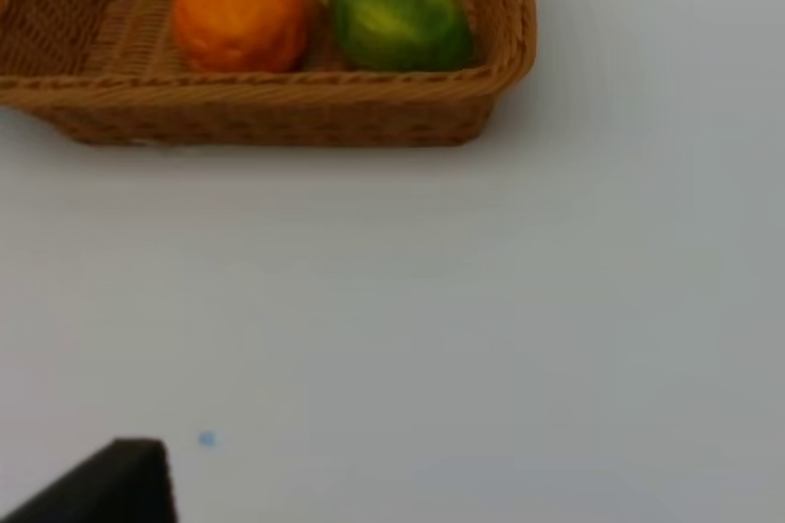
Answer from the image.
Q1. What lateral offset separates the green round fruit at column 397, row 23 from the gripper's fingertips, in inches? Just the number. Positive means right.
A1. -2.5

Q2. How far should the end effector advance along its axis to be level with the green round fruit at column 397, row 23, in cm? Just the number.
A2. 41.7

